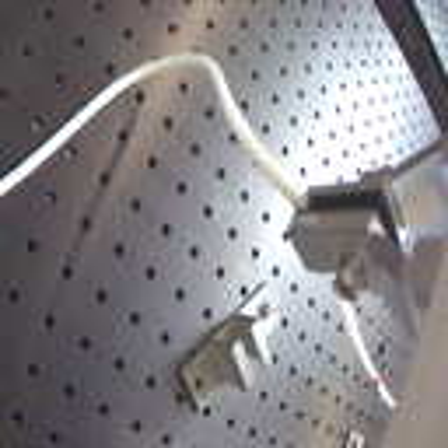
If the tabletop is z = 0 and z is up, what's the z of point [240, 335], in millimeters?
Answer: Around 19 mm
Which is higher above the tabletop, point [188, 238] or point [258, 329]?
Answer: Point [258, 329]
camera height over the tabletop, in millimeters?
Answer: Around 221 mm
